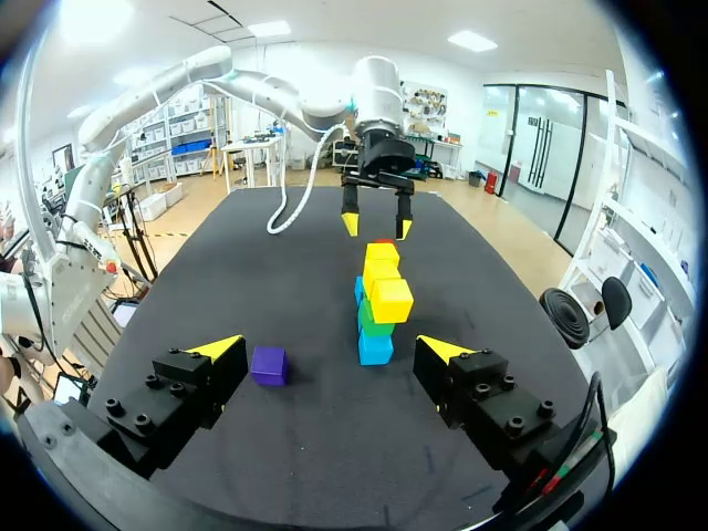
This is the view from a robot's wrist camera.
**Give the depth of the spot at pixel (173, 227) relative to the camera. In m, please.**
2.071 metres

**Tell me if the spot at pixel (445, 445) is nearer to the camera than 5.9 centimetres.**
No

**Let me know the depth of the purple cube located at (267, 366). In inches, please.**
7.6 inches

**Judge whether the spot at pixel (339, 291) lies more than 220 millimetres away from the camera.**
Yes

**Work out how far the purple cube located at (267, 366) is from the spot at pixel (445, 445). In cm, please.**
18.7 centimetres

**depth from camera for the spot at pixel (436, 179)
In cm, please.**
393.3 centimetres

